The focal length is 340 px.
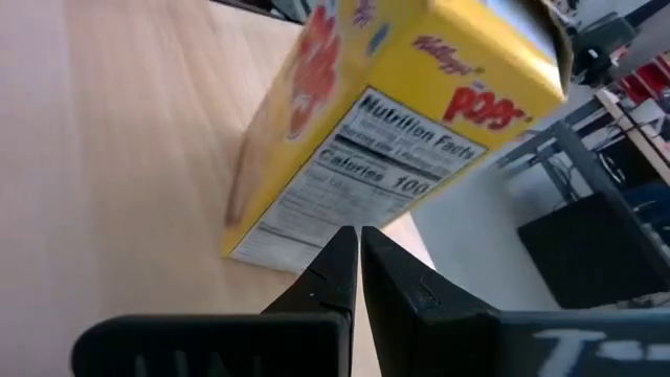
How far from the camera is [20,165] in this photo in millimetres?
115

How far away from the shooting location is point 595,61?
3638 millimetres

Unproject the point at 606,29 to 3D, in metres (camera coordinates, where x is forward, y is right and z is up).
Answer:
(3.591, 2.914, 1.655)

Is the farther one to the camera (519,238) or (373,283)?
(519,238)

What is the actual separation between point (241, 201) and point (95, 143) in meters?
0.060

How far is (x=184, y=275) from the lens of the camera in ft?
0.413

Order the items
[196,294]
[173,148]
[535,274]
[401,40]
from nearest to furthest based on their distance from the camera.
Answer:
[401,40]
[196,294]
[173,148]
[535,274]

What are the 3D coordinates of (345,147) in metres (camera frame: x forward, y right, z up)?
(0.093, 0.004, 0.010)

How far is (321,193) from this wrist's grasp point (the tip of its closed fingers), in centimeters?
2.1

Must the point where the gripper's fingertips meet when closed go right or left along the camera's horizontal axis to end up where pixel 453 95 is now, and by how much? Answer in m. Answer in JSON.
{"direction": "right", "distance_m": 0.018}

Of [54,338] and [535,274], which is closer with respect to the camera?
[54,338]

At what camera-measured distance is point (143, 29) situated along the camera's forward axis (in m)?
0.173

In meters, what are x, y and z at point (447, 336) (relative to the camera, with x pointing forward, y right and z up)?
(0.046, 0.016, -0.021)

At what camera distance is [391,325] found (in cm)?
7.2

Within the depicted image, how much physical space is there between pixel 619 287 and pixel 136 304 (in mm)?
2387

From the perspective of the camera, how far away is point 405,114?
0.084m

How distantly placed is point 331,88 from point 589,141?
301.1 cm

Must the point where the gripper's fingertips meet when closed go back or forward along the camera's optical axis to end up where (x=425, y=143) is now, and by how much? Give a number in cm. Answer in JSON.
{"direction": "back", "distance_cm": 1.8}

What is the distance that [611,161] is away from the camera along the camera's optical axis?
7.709ft

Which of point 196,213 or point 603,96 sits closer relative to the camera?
point 196,213

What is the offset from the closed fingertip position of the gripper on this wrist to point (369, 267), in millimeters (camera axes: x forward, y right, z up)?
(-20, -1, -3)

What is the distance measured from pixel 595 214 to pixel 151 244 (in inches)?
92.09

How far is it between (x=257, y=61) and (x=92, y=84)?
0.301 feet

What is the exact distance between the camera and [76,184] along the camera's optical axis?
12.1 cm

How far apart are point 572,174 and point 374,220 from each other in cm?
293.1

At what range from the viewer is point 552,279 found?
206.0cm

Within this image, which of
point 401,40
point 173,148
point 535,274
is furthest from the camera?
point 535,274
